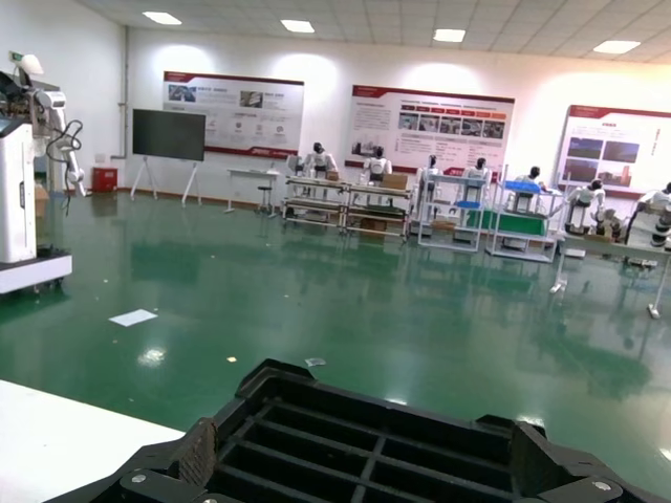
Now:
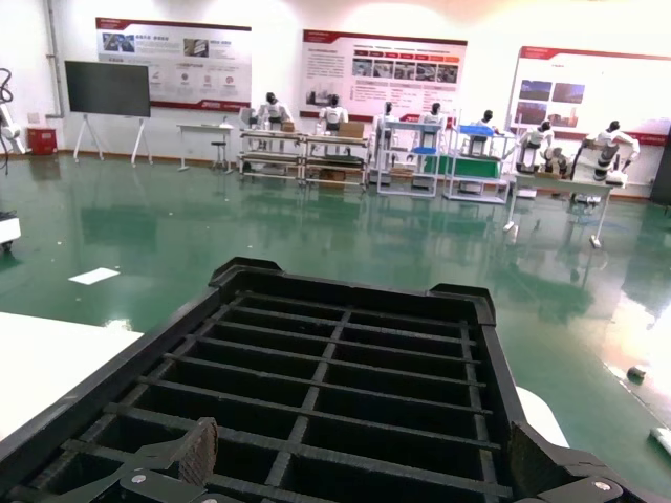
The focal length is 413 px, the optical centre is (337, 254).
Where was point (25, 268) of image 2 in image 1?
[71, 304]
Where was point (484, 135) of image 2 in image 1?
[531, 192]
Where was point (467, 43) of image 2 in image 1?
[514, 101]
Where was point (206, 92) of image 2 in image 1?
[257, 140]
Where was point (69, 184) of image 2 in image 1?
[123, 221]
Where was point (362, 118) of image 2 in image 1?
[406, 170]
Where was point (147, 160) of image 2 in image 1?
[196, 201]
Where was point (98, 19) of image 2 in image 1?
[166, 72]
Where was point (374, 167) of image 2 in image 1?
[416, 218]
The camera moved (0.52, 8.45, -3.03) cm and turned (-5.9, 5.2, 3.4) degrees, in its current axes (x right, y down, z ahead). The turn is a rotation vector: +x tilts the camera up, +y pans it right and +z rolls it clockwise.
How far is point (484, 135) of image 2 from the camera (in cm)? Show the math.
Same point in image 1: (531, 192)
Lens distortion: small
Without the rotation = (531, 192) rotated by (5.9, -5.2, -3.4) degrees = (486, 141)
Parallax in y = 141 − 135 = 6 px, too small to triangulate
Estimated depth ≈ 570.4 cm
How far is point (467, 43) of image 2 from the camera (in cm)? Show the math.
Same point in image 1: (514, 101)
Lens distortion: small
Without the rotation = (514, 101) rotated by (5.9, -5.2, -3.4) degrees = (467, 47)
Parallax in y = 47 − 43 = 4 px, too small to triangulate
Estimated depth ≈ 601.6 cm
